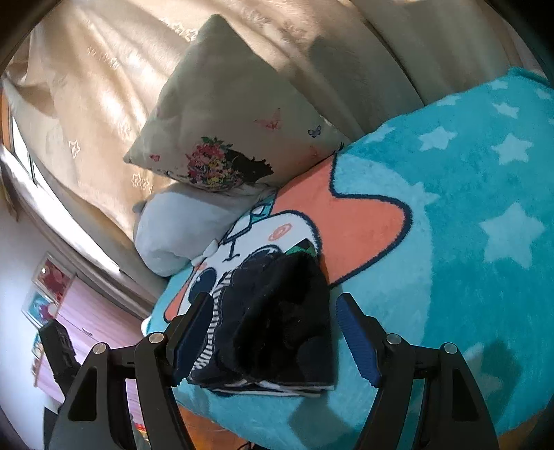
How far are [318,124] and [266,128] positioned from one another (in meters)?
0.089

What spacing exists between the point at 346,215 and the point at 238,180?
0.233 meters

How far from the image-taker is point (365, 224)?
20.5 cm

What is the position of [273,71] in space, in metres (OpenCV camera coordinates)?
(-0.001, -0.235, 0.231)

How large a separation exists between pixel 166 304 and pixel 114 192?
1.110 feet

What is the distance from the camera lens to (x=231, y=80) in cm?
22.7

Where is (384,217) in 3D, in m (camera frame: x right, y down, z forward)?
(0.110, -0.021, 0.192)

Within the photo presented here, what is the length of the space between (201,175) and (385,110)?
36.2 centimetres

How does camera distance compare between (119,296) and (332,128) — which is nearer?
(332,128)

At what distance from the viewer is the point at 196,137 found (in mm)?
298

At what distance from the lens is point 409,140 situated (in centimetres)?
22.0

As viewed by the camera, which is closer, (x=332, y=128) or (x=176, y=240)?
(x=332, y=128)

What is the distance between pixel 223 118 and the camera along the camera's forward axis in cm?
27.2

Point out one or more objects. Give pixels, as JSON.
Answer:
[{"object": "pink cabinet", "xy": [87, 322]}]

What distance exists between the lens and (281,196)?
0.379 m

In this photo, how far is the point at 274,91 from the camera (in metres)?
0.251

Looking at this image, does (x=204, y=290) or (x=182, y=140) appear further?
(x=204, y=290)

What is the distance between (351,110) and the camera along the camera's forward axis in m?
0.302
